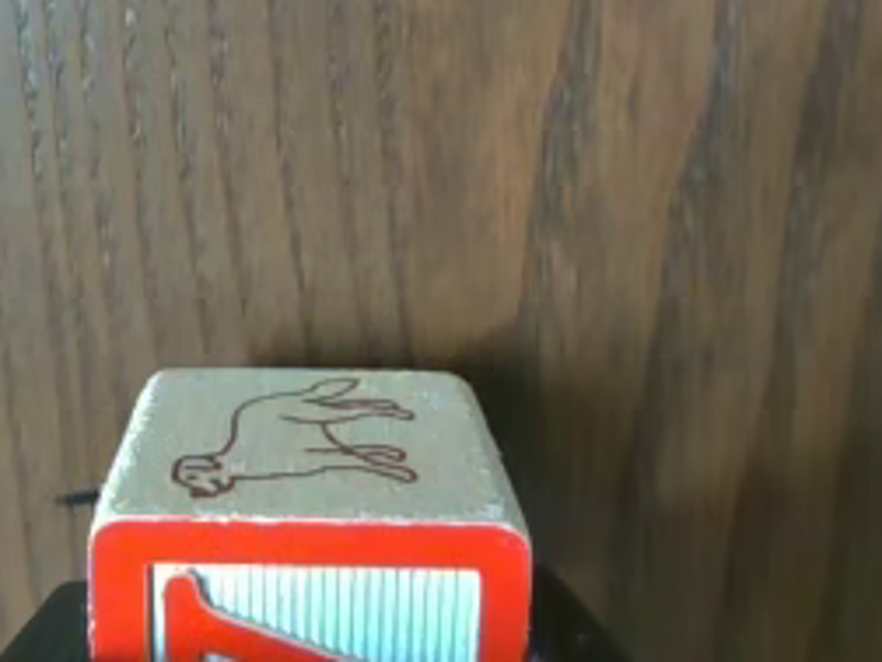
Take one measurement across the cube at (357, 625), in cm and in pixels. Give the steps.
True size ~ 2.9 cm
Edges: (92, 625), (526, 625)
Apparent size = 526 - 92 = 434 px
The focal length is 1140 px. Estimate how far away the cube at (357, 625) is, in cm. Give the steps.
Depth = focal length * true size / apparent size = 1140 * 2.9 / 434 = 7.6 cm
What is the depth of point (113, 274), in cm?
11.7
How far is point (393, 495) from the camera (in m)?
0.076
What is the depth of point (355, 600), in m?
0.074
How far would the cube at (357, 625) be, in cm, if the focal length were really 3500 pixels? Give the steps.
Depth = focal length * true size / apparent size = 3500 * 2.9 / 434 = 23.4 cm
